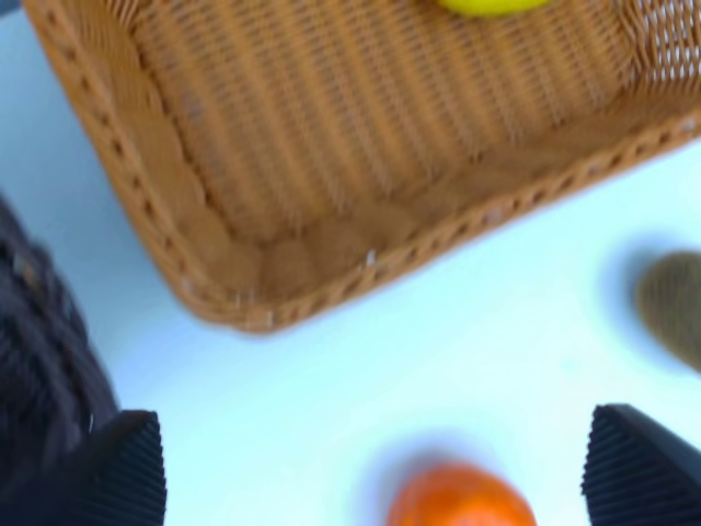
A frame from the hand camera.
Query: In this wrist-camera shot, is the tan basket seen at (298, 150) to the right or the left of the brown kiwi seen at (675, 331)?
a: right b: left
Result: b
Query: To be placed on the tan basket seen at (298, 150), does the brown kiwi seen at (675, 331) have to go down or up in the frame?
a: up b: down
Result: a
